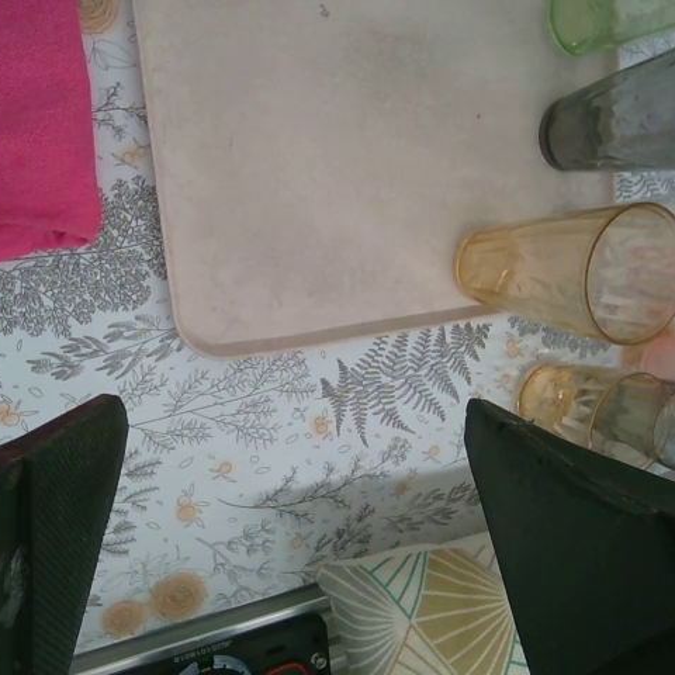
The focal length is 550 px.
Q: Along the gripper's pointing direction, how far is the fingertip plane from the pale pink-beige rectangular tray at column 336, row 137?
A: 0.277 meters
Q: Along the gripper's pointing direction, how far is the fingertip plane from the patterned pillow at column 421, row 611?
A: 0.015 meters
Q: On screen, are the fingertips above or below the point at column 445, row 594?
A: above
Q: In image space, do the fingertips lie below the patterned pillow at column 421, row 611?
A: no
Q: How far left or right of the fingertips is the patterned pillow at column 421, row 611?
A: 0.086 meters to the right
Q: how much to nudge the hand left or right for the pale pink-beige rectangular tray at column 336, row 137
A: 0.029 meters to the right
